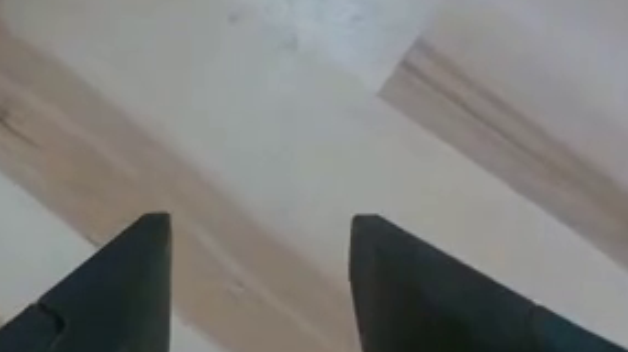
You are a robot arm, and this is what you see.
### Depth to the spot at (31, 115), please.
That's 0.223 m.

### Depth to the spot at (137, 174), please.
That's 0.224 m.

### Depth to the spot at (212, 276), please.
That's 0.223 m.

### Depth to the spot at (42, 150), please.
That's 0.223 m.

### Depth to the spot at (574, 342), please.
That's 0.073 m.

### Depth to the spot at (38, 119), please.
That's 0.223 m.

